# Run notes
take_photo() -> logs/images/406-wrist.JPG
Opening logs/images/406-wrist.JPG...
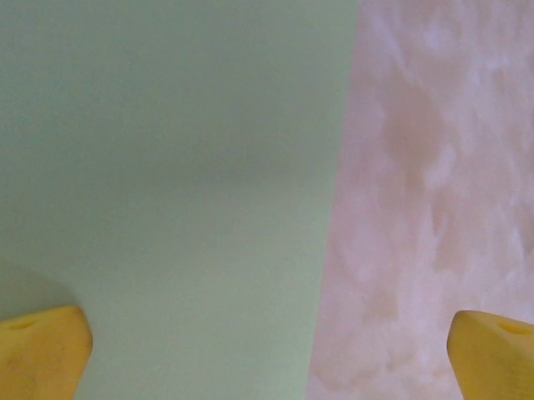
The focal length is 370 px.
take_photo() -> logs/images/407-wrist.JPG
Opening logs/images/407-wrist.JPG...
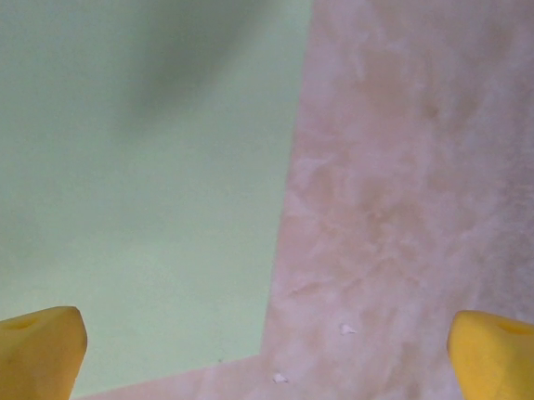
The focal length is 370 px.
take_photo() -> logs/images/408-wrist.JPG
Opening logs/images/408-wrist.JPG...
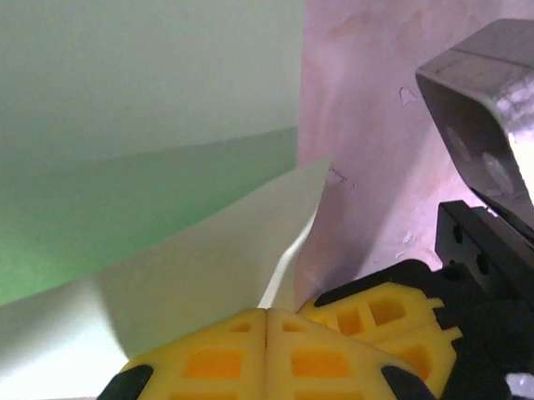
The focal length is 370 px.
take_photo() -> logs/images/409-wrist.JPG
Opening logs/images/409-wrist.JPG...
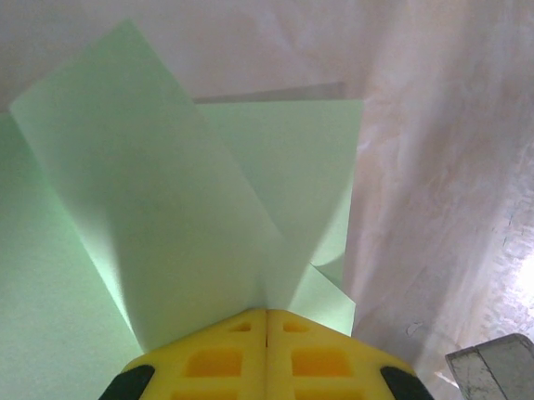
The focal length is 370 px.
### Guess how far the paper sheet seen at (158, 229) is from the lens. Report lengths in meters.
about 0.068 m

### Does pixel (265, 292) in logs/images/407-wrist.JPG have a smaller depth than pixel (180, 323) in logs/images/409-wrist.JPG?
no

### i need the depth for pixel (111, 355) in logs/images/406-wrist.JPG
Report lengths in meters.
about 0.098 m

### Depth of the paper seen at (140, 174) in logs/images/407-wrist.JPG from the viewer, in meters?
about 0.127 m

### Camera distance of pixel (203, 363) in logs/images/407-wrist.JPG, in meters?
about 0.155 m

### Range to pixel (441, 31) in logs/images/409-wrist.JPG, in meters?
about 0.119 m

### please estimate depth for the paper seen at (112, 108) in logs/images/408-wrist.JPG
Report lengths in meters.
about 0.064 m

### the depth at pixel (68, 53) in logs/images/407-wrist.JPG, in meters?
about 0.107 m

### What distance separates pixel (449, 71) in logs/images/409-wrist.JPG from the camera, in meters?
about 0.130 m

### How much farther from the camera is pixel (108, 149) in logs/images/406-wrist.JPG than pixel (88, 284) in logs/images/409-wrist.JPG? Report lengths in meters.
0.030 m

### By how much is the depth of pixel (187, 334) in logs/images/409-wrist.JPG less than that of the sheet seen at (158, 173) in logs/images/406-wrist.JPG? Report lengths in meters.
0.021 m

